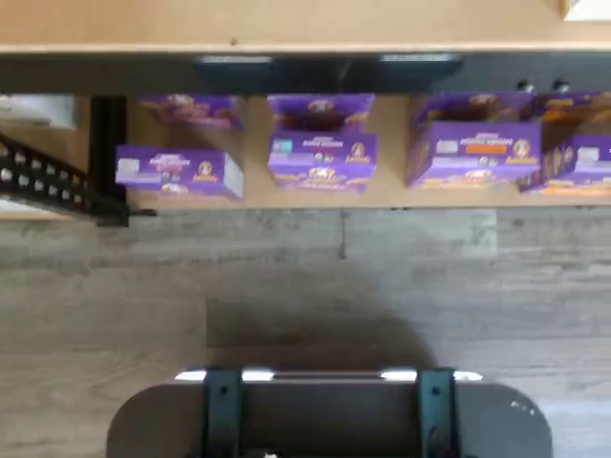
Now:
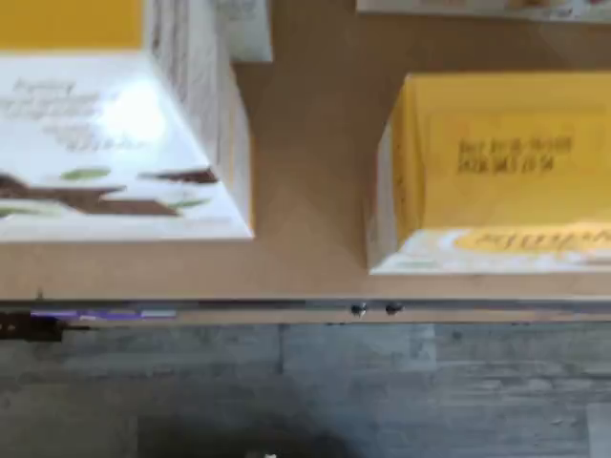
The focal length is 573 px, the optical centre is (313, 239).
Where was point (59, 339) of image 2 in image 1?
[126, 225]
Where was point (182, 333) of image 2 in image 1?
[246, 220]
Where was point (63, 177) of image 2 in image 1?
out of view
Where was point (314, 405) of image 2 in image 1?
[376, 289]
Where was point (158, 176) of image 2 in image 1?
out of view
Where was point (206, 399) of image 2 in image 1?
[271, 283]
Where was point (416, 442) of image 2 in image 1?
[476, 324]
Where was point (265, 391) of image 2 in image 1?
[328, 276]
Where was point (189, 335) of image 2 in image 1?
[252, 222]
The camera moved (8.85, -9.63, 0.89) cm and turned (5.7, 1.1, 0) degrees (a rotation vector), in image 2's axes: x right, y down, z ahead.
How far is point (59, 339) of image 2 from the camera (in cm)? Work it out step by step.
Same point in image 1: (126, 225)
Lens distortion: small
Without the rotation = (126, 225) rotated by (-5.7, -1.1, 0) degrees = (113, 282)
Parallax in y = 282 − 339 = -57 px
Pixels from centre = 282 − 239 = 43 px
Depth = (focal length × move down − pixels from centre × move ahead) ÷ parallax = (573 × (-9.63) − 43 × 0.89) ÷ (-57) = (-5517.99 − 38.27) ÷ (-57) = -5556.26 ÷ (-57) = 97.5 cm
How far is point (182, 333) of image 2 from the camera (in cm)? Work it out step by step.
Same point in image 1: (246, 220)
Lens distortion: small
Without the rotation = (246, 220) rotated by (-5.7, -1.1, 0) degrees = (235, 277)
Parallax in y = 277 − 333 = -56 px
Pixels from centre = 277 − 239 = 38 px
Depth = (focal length × move down − pixels from centre × move ahead) ÷ parallax = (573 × (-9.63) − 38 × 0.89) ÷ (-56) = (-5517.99 − 33.82) ÷ (-56) = -5551.81 ÷ (-56) = 99.1 cm
